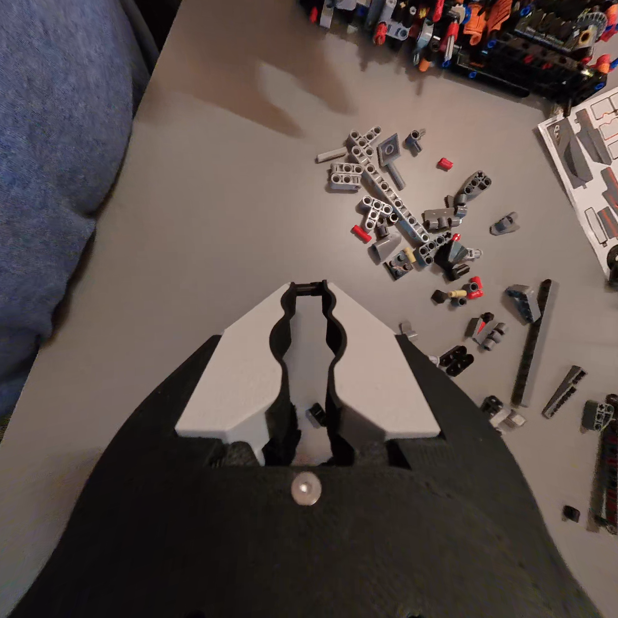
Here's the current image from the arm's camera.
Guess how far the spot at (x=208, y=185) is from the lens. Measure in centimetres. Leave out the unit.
17.9

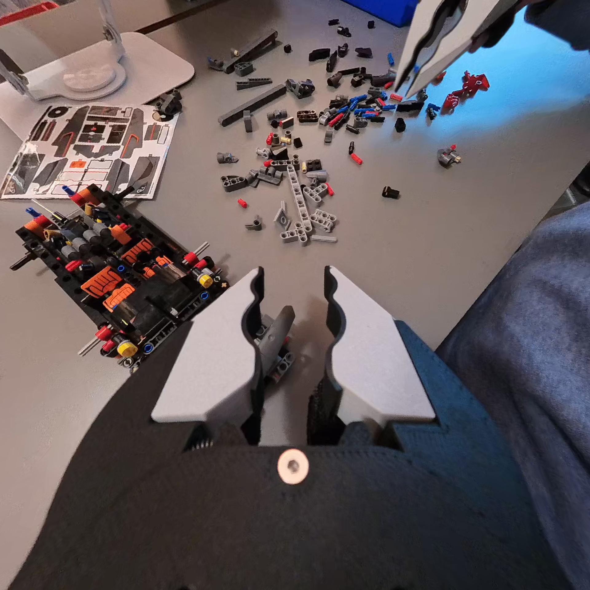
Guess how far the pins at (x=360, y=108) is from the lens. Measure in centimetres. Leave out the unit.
30.2

